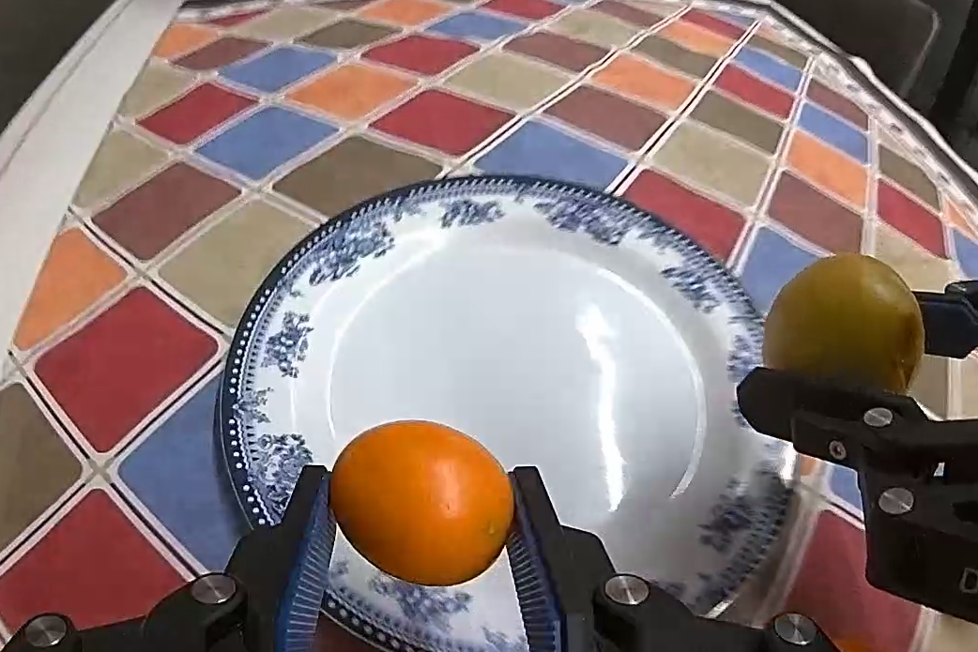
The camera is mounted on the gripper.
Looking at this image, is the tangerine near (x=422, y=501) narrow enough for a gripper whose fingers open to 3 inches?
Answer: yes
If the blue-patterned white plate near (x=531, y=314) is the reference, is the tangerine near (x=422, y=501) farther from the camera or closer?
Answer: closer
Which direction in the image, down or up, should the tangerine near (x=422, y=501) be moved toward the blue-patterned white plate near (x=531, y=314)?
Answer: up
